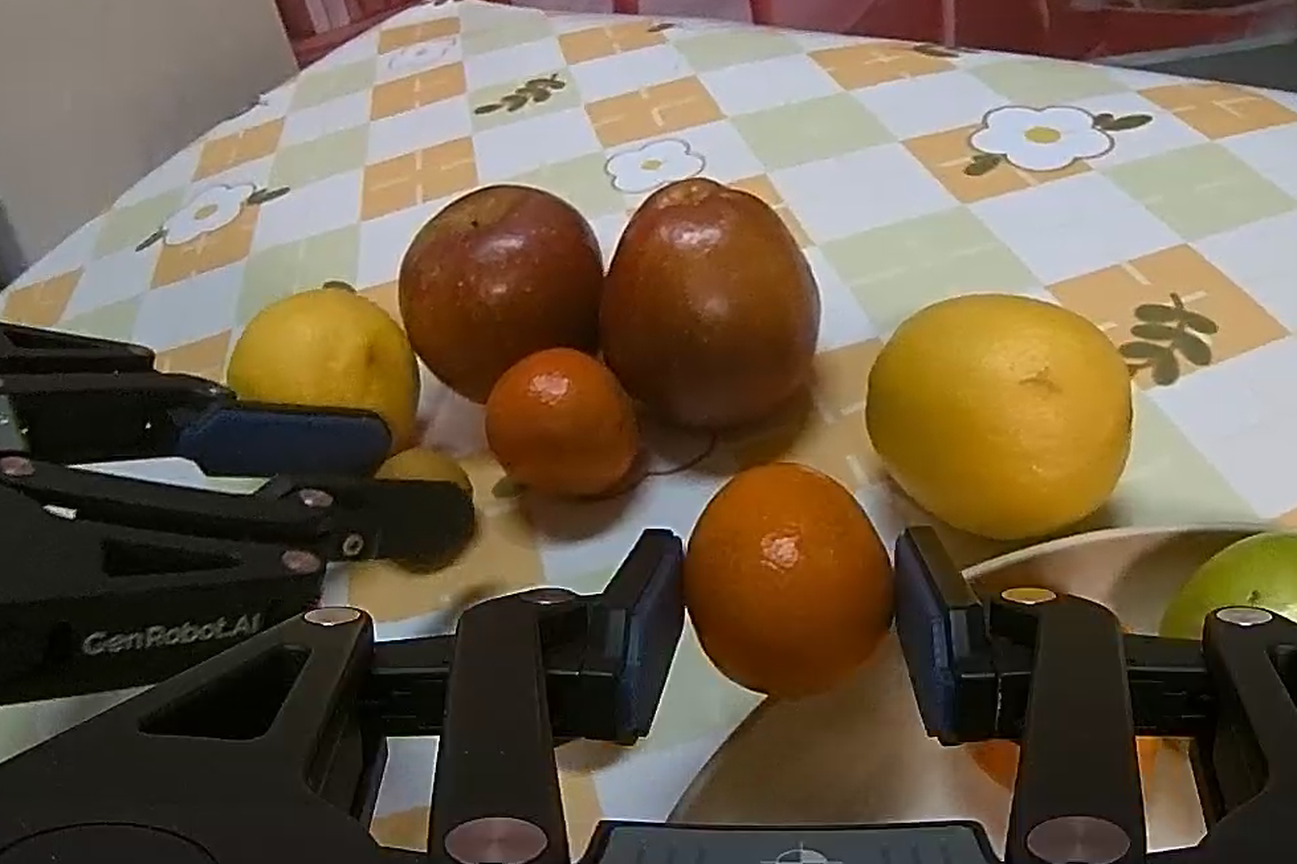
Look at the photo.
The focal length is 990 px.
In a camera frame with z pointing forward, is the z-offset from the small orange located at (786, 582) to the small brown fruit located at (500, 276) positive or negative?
positive
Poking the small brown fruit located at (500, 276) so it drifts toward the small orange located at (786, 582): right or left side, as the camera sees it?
left
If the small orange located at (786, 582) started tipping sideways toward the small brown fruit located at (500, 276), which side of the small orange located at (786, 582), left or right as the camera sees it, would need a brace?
left
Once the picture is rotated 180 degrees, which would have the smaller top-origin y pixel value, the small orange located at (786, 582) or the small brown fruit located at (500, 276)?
the small orange
